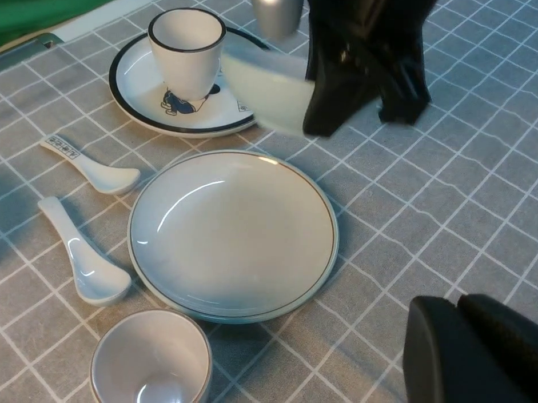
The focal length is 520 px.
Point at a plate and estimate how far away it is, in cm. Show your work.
Position in the image: (234, 222)
Edge pixels: (129, 236), (337, 236)
Span in pixels = 337 − 129 = 208 px
Actual span ≈ 17.9 cm
Depth = focal length × actual span / span in pixels = 520 × 17.9 / 208 = 44.8 cm
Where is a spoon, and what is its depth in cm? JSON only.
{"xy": [102, 278], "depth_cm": 43.0}
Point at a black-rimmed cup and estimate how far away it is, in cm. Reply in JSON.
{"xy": [186, 29], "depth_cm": 53.6}
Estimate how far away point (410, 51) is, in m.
0.28
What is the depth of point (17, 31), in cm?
61.5
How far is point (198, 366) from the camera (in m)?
0.35
